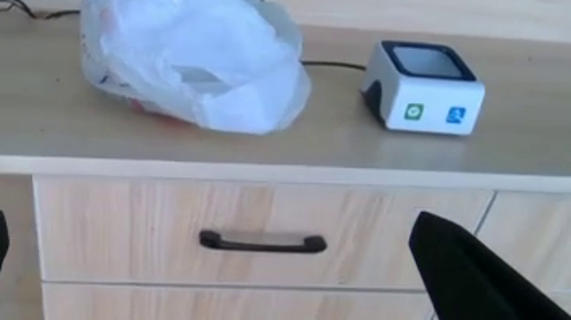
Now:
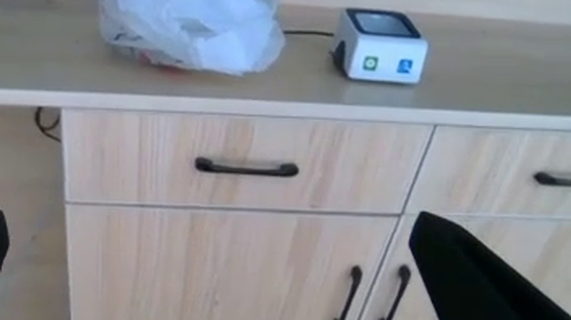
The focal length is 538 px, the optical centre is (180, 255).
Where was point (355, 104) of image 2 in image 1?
[396, 167]
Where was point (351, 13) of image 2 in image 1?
[388, 47]
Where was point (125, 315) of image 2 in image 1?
out of view
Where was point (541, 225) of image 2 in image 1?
out of view
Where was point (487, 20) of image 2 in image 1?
[531, 42]
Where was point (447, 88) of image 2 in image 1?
[506, 138]
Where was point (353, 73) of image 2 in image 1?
[392, 123]
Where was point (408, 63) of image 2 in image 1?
[460, 112]
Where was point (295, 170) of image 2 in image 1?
[321, 245]
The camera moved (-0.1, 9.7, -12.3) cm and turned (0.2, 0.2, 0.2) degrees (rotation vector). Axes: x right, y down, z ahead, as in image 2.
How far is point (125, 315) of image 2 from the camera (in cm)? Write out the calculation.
Match in image 1: out of view, so can't triangulate
Depth: about 81.9 cm
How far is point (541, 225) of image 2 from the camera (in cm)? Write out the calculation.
Match in image 1: out of view, so can't triangulate
Depth: about 77.1 cm
